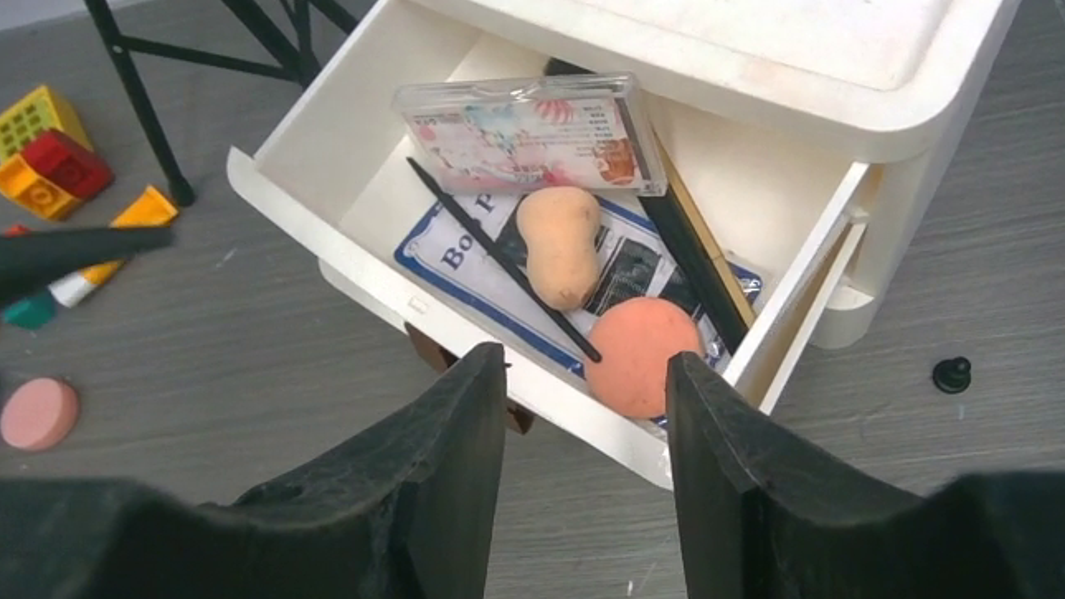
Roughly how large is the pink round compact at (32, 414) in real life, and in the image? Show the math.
True span ≈ 6.1 cm
Endpoints: (2, 414), (78, 414)
Span in the image = 78 − 2 = 76 px
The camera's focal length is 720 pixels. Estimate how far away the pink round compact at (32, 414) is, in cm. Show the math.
Distance from the camera = focal length × true span ÷ span in the image = 720 × 6.1 ÷ 76 = 57.8 cm
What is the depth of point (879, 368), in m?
0.448
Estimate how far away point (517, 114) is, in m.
0.301
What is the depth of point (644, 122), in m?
0.290
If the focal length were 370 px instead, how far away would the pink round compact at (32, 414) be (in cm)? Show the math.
Distance from the camera = focal length × true span ÷ span in the image = 370 × 6.1 ÷ 76 = 29.7 cm
